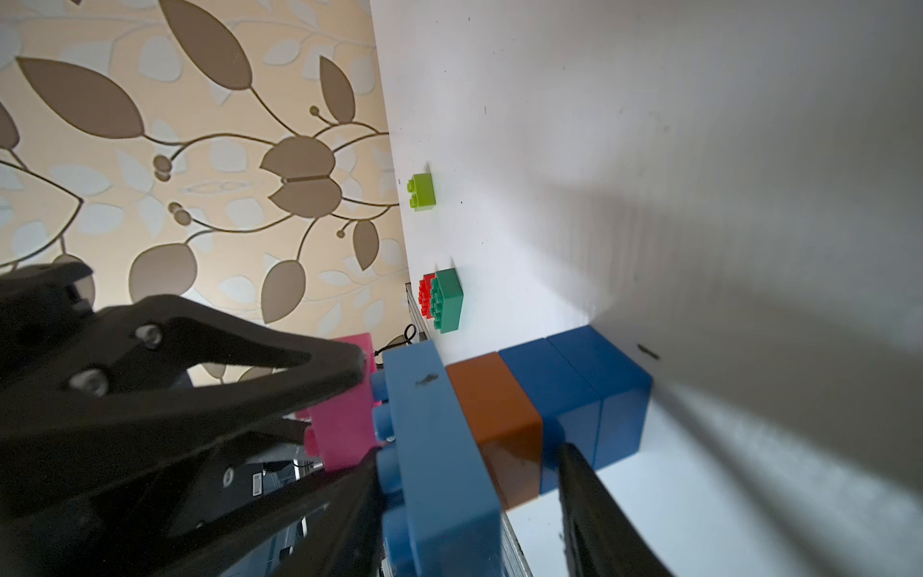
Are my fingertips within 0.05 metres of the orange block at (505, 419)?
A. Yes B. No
A. Yes
